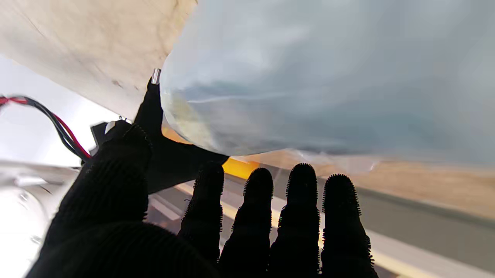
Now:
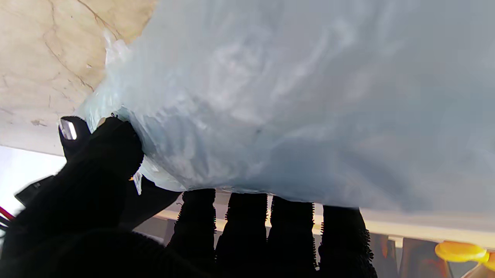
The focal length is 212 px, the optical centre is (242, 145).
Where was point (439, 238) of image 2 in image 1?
out of view
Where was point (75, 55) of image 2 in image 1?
[174, 40]
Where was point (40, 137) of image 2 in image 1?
[111, 95]
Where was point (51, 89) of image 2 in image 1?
[142, 60]
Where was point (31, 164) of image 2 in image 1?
[93, 115]
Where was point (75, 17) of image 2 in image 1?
[188, 14]
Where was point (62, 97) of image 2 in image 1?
[146, 68]
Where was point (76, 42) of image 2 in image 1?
[180, 31]
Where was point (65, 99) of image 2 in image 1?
[148, 70]
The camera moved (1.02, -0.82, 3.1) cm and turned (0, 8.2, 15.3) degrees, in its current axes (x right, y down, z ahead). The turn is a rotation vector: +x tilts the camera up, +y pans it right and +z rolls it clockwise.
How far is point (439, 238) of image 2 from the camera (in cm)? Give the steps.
Same point in image 1: out of view, so can't triangulate
Depth ≈ 32.3 cm
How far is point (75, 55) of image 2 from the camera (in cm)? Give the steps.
Same point in image 1: (174, 40)
Lens distortion: small
With the camera's turn undone = (174, 40) rotated by (0, -8.2, -15.3) degrees = (111, 60)
Shift in x = 111 - 75 = 36 px
Pixels from centre = 111 - 242 = -131 px
Depth = (focal length × move right - pixels from centre × move ahead) / shift = (212 × 1.02 - (-131) × 3.1) / 36 = (216.24 - (-406.1)) / 36 = 622.34 / 36 = 17.3 cm
